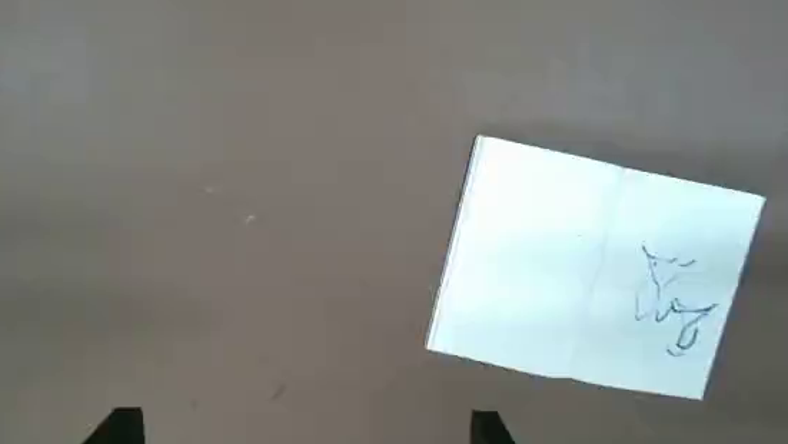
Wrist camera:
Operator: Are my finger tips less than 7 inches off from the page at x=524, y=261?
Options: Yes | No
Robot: No
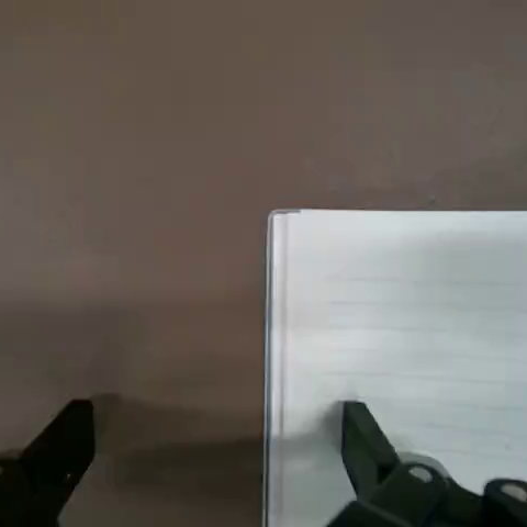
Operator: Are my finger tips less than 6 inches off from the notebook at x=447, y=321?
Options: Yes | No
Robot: Yes
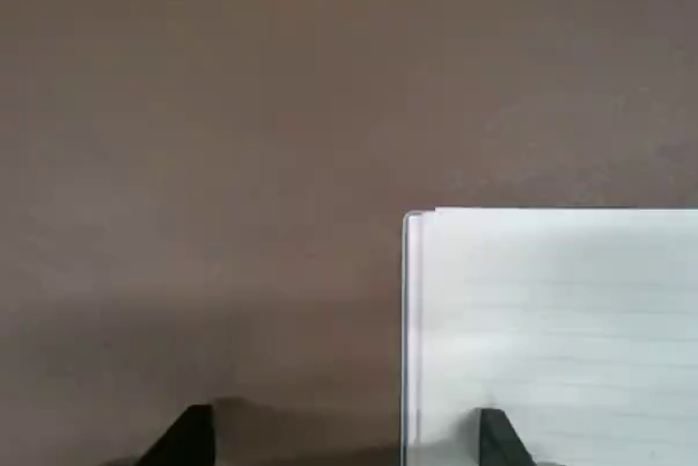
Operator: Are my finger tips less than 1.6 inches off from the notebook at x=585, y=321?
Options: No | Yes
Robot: No
